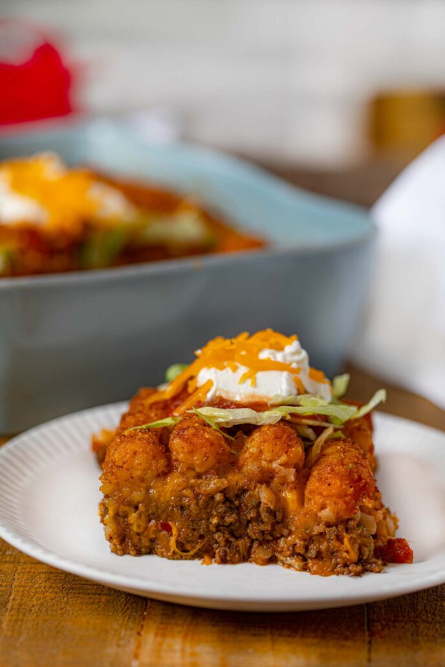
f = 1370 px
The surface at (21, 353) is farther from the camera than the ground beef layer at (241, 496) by 0.13 m.
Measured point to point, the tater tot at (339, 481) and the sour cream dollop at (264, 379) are 0.06 m apart.
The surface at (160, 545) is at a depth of 0.46 m.
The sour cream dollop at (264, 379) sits 0.49 m from the camera.
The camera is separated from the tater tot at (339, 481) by 0.45 m.
